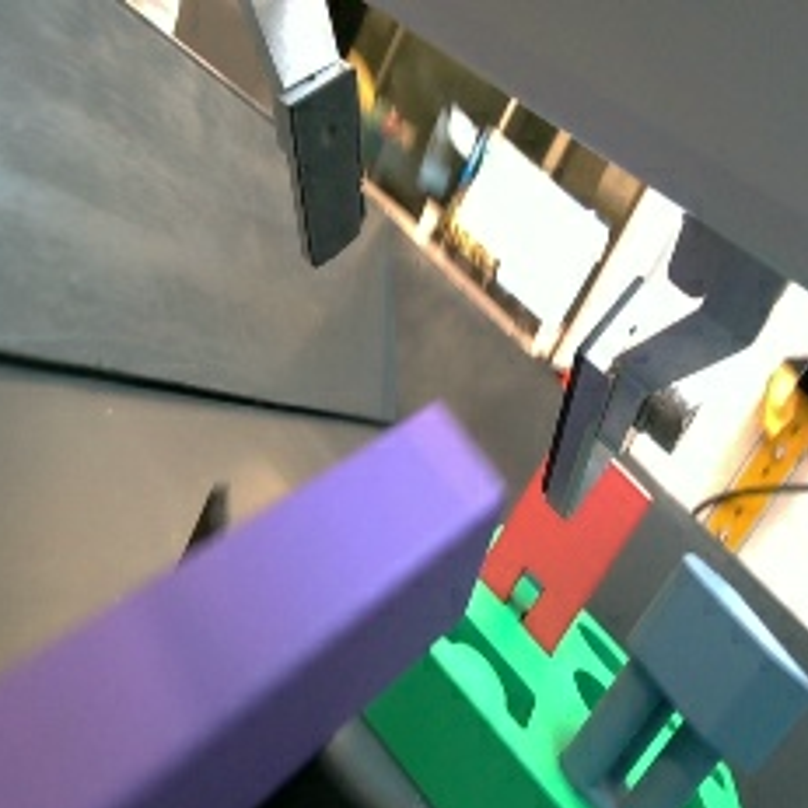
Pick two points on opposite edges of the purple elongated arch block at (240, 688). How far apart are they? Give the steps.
Actual size ≈ 6.2 cm
Endpoints: (167, 574), (293, 771)
Size in the image = √((293 - 167)² + (771 - 574)²) = 234 px
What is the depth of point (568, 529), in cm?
34.9
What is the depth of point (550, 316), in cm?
75.3
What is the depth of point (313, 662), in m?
0.131
